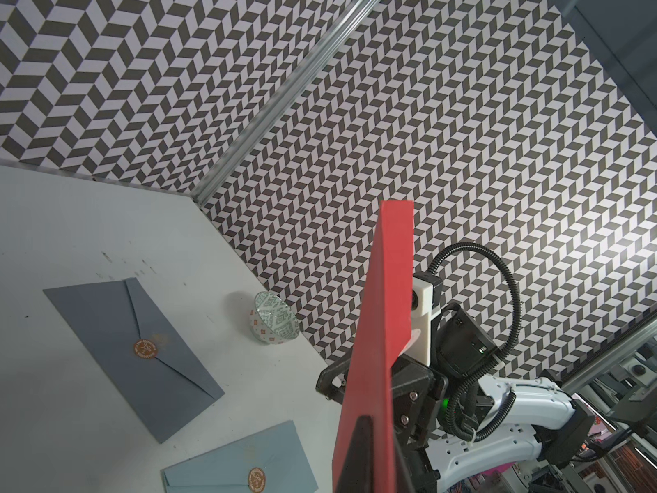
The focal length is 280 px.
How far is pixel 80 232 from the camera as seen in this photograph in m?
0.471

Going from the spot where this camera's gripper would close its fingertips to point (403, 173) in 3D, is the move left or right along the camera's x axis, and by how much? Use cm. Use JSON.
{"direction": "right", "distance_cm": 18.8}

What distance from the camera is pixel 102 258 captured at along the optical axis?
0.463 metres

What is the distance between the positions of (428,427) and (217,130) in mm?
712

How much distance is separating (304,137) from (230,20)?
0.897 ft

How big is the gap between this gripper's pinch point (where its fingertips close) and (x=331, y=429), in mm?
564

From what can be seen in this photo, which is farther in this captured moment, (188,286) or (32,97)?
(188,286)

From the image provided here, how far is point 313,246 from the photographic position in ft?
2.547

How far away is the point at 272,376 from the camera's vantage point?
1.795ft

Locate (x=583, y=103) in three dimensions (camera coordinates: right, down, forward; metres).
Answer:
(0.596, -0.315, 0.603)

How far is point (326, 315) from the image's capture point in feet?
2.560

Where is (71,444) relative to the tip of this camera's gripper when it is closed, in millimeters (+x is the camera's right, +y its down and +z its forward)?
(-259, 124, 196)

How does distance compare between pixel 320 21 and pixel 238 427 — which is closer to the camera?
pixel 238 427

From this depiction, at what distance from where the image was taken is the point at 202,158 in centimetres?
73.4

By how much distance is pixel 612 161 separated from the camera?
59.5 centimetres

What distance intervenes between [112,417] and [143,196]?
45.1cm

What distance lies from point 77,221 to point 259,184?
39.5 cm

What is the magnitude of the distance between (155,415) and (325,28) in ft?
2.576

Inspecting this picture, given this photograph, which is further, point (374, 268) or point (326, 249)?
point (326, 249)

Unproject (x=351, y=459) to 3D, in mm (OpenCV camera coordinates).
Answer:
(6, 51, 67)

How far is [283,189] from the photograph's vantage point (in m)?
0.782

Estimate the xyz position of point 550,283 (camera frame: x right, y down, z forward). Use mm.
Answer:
(567, 87, 642)

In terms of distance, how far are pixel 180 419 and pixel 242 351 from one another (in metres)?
0.169

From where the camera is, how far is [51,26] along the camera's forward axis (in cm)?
39.1

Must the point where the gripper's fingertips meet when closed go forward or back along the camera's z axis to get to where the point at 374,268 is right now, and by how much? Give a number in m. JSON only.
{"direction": "forward", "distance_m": 0.021}

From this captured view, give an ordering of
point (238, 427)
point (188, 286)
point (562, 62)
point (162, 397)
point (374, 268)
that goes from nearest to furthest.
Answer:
point (374, 268), point (162, 397), point (238, 427), point (188, 286), point (562, 62)

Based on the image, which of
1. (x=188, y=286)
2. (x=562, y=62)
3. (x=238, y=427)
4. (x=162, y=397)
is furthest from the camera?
(x=562, y=62)
